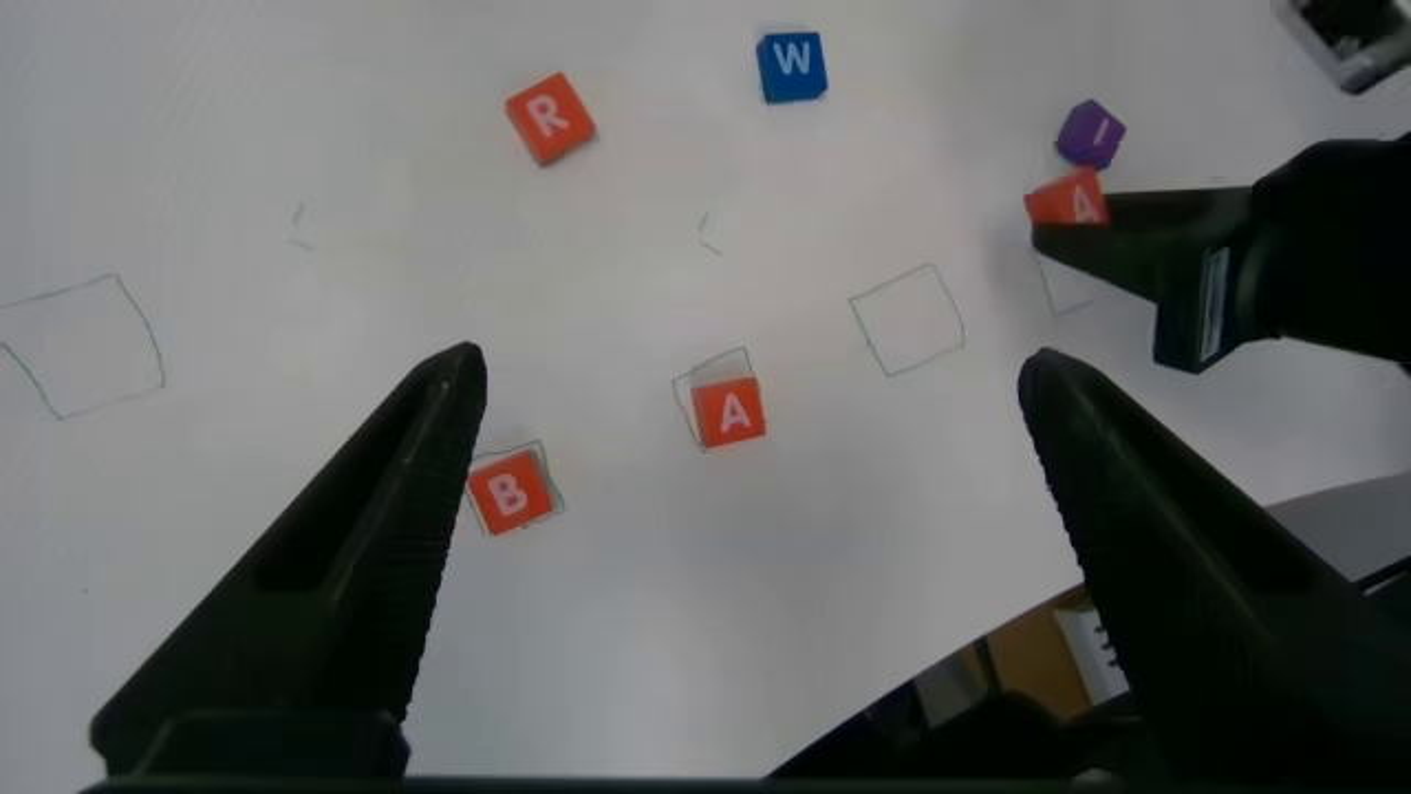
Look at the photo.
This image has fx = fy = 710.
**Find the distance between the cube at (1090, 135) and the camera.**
About 0.405 m from the camera.

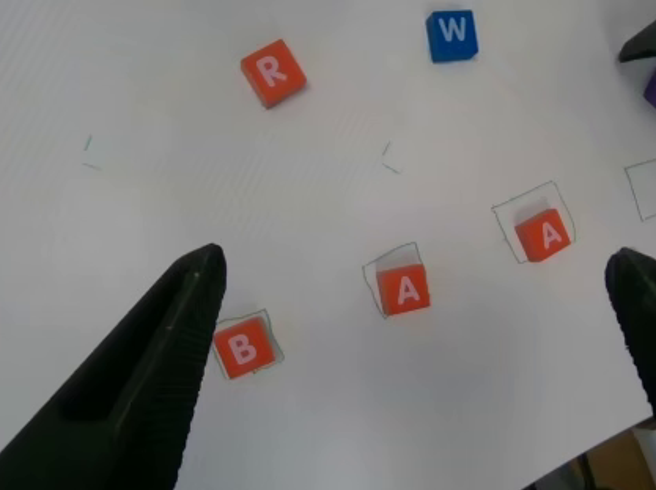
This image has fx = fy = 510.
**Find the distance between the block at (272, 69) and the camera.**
About 0.311 m from the camera.

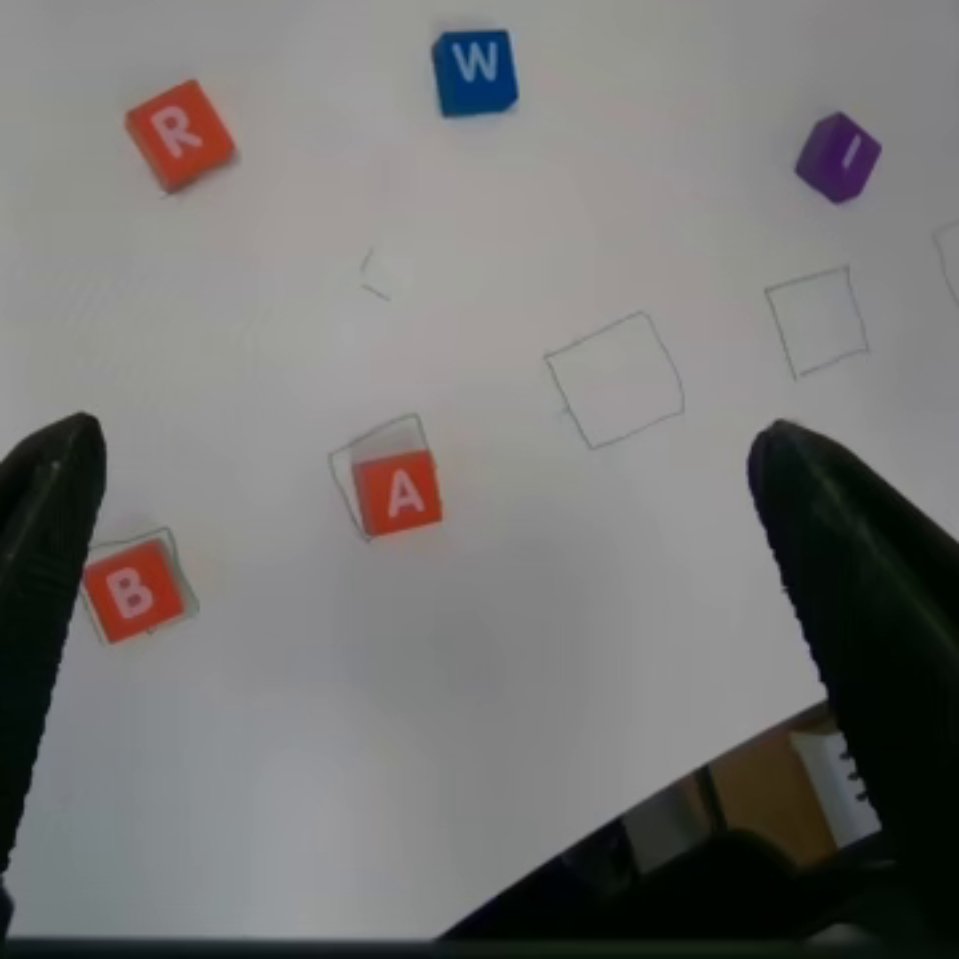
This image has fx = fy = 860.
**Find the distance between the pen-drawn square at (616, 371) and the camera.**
About 0.388 m from the camera.

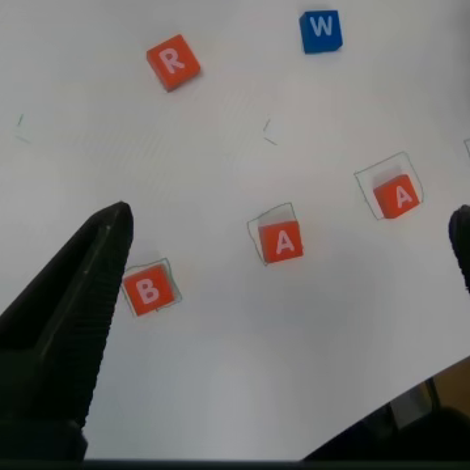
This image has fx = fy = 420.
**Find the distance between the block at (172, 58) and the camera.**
About 0.313 m from the camera.

